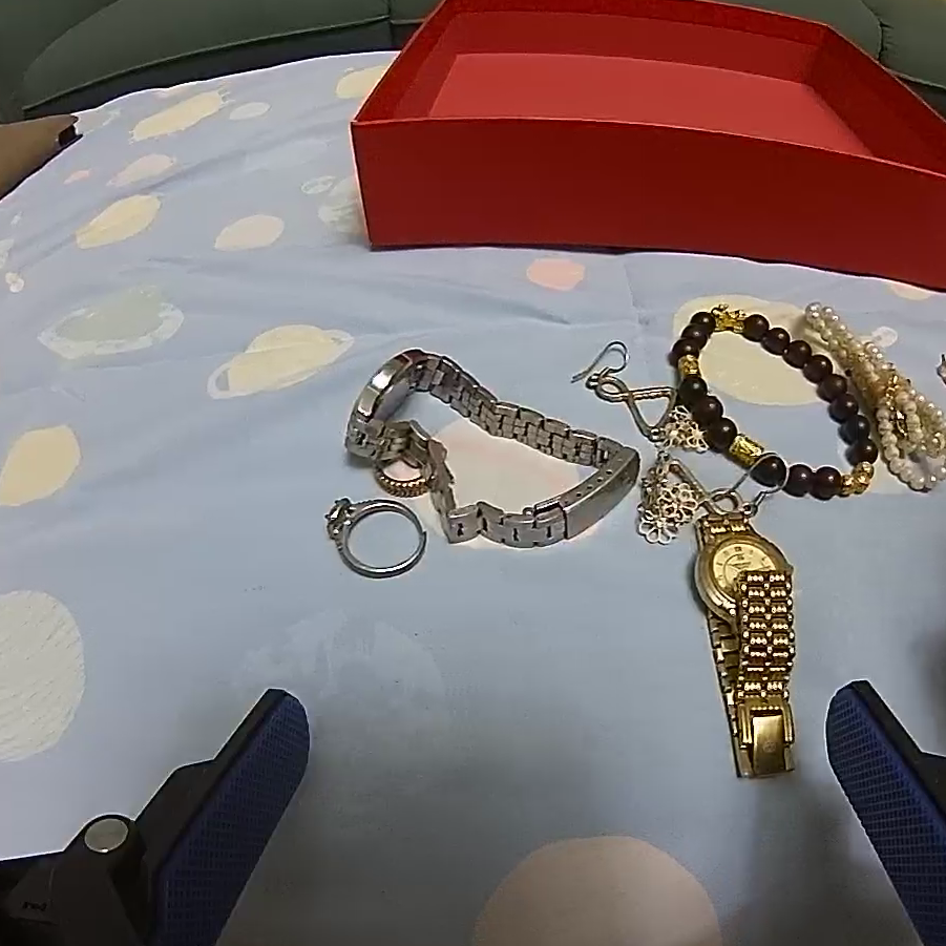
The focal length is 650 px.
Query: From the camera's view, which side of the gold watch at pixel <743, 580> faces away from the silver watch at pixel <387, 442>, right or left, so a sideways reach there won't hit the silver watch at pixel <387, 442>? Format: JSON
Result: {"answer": "right"}
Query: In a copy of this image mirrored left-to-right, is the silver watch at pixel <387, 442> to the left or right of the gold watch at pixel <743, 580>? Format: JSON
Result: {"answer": "right"}
